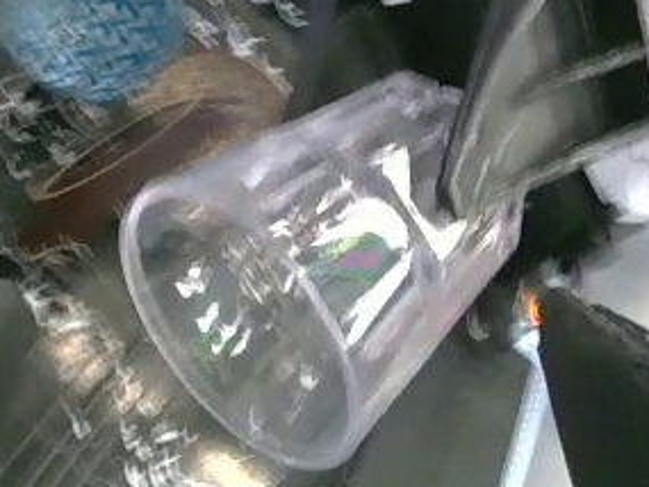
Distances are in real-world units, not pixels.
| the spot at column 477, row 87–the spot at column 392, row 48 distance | 8.7 centimetres |
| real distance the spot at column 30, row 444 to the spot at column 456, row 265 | 34.9 centimetres |
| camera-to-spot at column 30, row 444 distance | 50.4 centimetres |
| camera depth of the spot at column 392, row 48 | 31.4 centimetres |
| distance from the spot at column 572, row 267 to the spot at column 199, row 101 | 33.6 centimetres |
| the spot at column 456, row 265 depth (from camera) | 24.0 centimetres |
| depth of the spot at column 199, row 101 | 55.1 centimetres |
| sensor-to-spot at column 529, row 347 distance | 77.3 centimetres |
